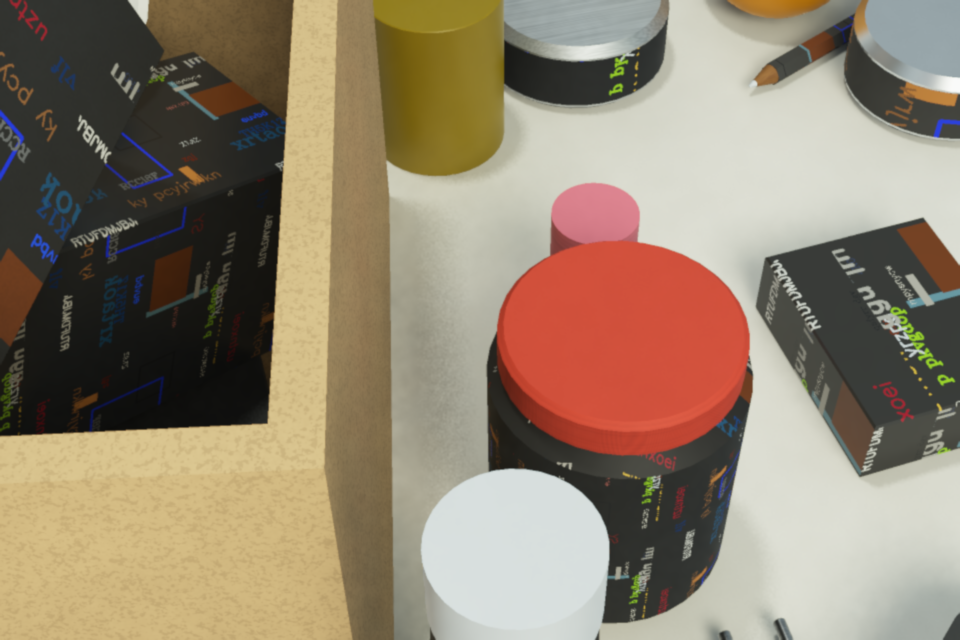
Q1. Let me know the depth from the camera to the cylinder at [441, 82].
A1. 23.0 inches

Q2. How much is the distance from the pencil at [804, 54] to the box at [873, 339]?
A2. 7.5 inches

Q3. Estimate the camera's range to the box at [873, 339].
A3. 20.5 inches

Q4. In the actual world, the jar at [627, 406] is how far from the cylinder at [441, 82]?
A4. 8.9 inches

